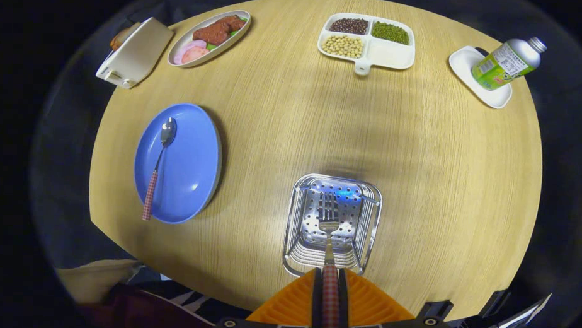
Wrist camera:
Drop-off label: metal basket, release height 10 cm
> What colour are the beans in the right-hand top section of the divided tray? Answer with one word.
Green
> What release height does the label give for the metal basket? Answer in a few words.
10 cm
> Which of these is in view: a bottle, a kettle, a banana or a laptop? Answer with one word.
Bottle
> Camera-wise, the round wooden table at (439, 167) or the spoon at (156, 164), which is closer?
round wooden table
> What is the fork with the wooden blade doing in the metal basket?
The fork over the metal basket has metal tines, not a wooden blade.
